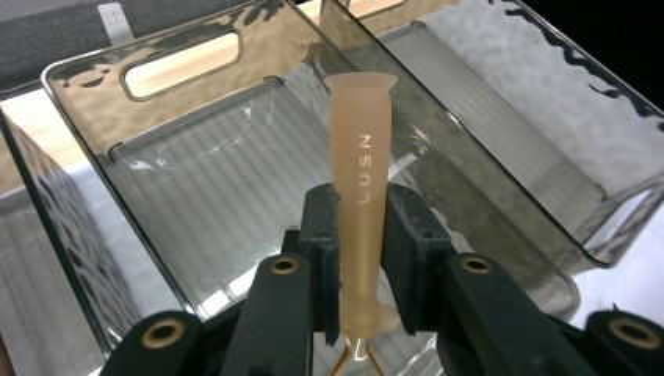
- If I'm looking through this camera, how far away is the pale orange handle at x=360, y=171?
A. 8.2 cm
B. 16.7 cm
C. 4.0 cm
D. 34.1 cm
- A. 8.2 cm
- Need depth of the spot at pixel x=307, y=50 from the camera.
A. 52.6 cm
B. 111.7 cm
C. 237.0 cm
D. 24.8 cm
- D. 24.8 cm
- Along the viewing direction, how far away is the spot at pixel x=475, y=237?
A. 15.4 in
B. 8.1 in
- B. 8.1 in
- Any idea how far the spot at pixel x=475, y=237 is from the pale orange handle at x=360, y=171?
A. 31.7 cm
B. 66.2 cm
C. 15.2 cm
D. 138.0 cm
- C. 15.2 cm
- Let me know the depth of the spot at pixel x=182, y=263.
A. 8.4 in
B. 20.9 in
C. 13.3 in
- A. 8.4 in
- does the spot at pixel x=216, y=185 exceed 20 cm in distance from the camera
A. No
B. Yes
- B. Yes
